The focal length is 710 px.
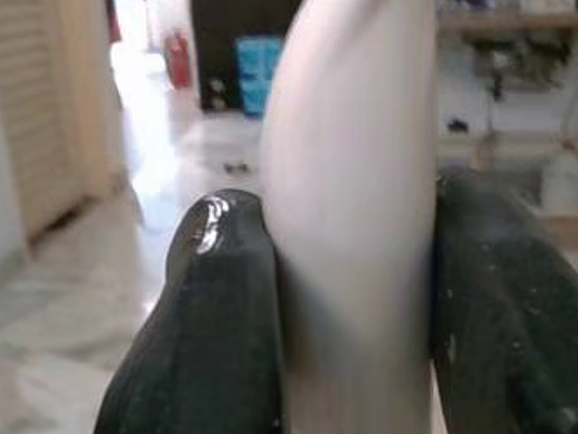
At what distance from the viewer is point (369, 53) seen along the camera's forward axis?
7.1 cm

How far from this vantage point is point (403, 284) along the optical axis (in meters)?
0.082

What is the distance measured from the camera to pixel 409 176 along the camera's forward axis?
78mm

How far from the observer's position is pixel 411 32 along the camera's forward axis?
0.237 ft

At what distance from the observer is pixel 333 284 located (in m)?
0.081

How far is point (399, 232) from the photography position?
7.9 cm

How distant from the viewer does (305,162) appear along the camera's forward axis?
0.077 metres

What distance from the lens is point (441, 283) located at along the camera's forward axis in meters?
0.080

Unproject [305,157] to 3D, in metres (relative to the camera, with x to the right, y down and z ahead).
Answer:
(0.002, -0.007, 0.077)

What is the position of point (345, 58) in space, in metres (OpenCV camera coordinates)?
(0.006, -0.016, 0.071)

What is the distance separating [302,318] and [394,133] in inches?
0.98

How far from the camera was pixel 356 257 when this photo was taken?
0.079m

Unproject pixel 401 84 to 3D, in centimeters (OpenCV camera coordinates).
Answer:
(1.2, -1.4, 7.4)

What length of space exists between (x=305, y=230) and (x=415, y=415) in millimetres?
30
